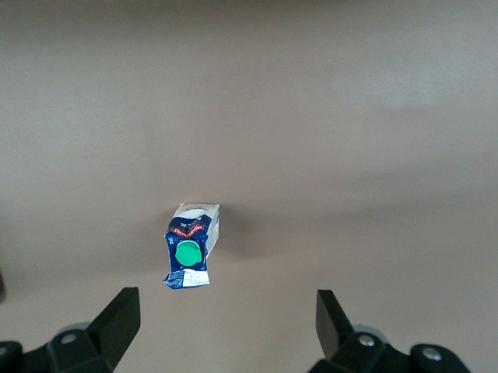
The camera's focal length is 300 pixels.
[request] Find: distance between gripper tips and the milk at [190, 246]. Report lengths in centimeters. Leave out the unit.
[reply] 24.8
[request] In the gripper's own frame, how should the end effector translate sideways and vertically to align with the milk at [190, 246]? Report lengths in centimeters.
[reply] 6.8 to the left / 4.6 down
